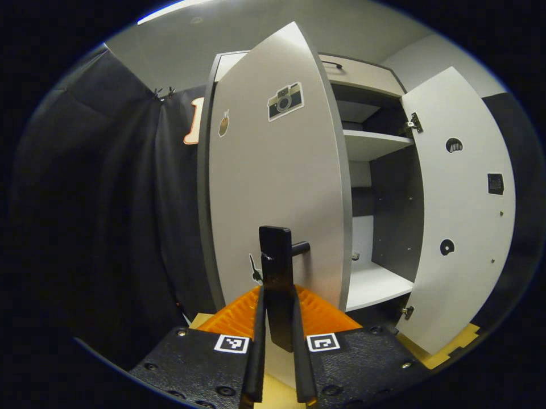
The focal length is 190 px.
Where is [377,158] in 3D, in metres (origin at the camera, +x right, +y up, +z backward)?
(0.359, 0.180, -0.532)

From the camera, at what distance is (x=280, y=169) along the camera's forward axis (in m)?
0.171

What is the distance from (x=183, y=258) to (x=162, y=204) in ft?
0.953

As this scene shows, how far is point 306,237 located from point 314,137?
9.8cm

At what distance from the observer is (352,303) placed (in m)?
0.353

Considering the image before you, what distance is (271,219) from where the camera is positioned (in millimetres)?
181

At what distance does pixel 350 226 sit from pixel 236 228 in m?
0.148

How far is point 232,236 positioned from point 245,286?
8.3 centimetres

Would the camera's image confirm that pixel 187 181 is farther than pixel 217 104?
Yes

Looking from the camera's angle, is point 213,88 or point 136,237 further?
point 136,237

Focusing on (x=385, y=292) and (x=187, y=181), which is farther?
(x=187, y=181)

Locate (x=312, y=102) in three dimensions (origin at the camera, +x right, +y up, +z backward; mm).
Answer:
(36, 107, -141)

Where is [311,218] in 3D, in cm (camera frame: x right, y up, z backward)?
(3.2, -1.4, -14.8)

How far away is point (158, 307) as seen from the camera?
1.831 ft

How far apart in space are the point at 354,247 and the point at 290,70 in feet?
2.161

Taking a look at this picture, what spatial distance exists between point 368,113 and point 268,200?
1.834 feet

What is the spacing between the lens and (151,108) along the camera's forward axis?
616 millimetres

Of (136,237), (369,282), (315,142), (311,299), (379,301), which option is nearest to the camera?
(311,299)

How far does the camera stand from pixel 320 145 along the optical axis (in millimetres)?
141

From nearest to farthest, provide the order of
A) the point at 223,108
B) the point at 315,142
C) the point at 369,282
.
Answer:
1. the point at 315,142
2. the point at 223,108
3. the point at 369,282

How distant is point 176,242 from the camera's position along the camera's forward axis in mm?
719

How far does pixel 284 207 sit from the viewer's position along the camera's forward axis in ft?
0.552

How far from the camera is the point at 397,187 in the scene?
44.6 centimetres
